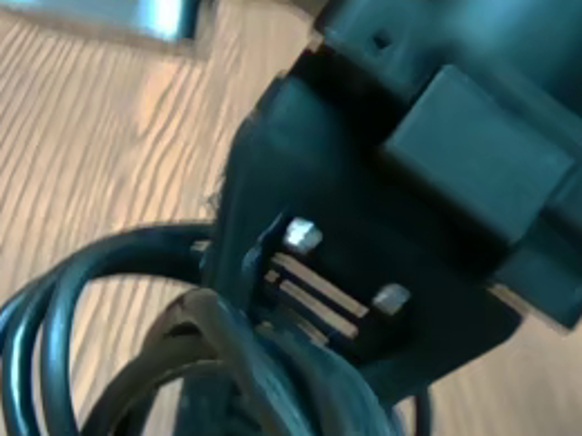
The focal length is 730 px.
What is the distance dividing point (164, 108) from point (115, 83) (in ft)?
0.178

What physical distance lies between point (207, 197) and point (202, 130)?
3.28 inches

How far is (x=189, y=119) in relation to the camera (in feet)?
1.999

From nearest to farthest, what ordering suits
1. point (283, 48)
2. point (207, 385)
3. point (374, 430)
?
1. point (374, 430)
2. point (207, 385)
3. point (283, 48)

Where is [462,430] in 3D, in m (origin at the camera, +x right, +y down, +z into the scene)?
(0.095, 0.119, 0.391)

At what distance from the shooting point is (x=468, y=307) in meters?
0.138

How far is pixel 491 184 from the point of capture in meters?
0.109

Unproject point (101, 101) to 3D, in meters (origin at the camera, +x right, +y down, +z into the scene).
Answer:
(-0.149, -0.092, 0.617)

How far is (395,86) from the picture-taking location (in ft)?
0.359

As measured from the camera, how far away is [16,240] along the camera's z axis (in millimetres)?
484

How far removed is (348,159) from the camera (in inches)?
5.23

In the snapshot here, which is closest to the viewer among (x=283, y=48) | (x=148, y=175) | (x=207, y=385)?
(x=207, y=385)

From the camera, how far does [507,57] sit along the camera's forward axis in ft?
0.421

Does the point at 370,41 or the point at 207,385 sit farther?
the point at 207,385

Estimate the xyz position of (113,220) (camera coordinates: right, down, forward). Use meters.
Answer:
(-0.116, 0.002, 0.507)

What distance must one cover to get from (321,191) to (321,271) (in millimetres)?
18

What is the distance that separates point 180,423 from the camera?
0.157m

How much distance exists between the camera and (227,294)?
0.142 meters

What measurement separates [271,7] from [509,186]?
70.8 cm

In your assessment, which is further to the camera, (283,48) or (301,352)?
(283,48)

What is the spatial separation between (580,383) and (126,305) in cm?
27.9

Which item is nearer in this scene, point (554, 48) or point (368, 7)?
point (368, 7)
